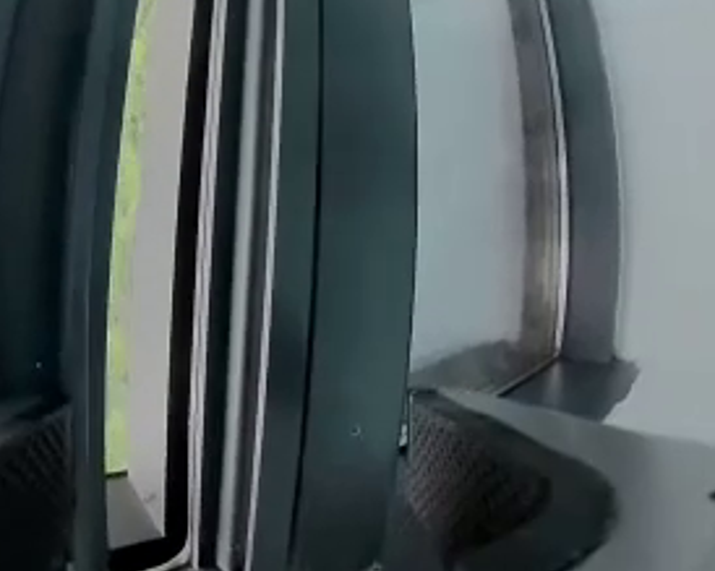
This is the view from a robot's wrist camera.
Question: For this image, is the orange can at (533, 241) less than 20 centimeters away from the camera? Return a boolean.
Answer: I don't see an orange can.

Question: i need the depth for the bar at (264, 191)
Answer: ~11.4 centimeters.

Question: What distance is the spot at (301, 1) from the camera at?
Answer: ~11.3 centimeters.

